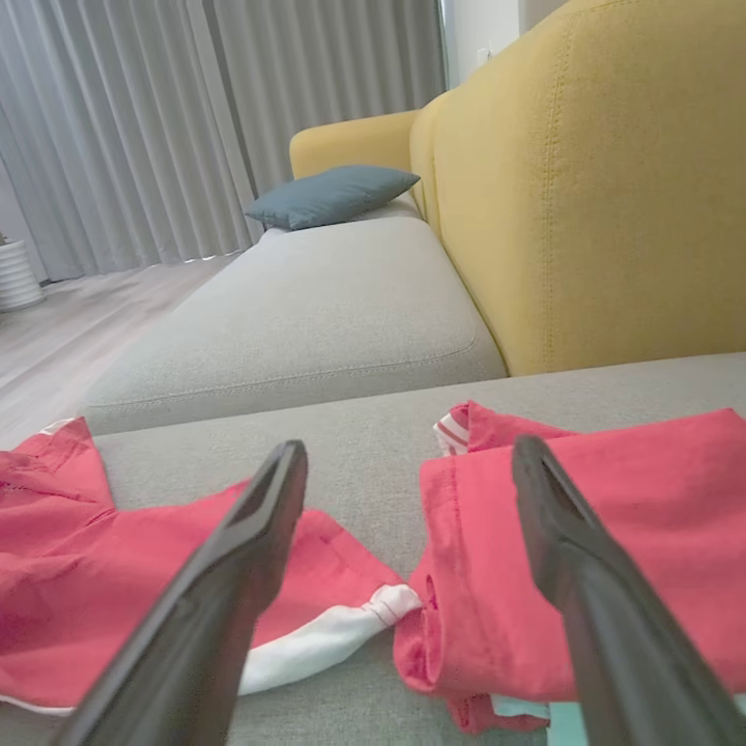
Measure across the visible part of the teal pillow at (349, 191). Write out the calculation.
Actual size ≈ 53.8 cm
Endpoints: (256, 220), (409, 173)
Apparent size = √((409 − 256)² + (220 − 173)²) = 160 px
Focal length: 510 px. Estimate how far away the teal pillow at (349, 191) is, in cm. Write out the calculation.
Depth = focal length × actual size / apparent size = 510 × 53.8 / 160 = 171.5 cm
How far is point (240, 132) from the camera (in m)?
3.319
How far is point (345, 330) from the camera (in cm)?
66.3
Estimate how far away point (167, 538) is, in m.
0.263
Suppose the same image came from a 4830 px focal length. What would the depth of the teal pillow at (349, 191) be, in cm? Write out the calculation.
Depth = focal length × actual size / apparent size = 4830 × 53.8 / 160 = 1624.1 cm
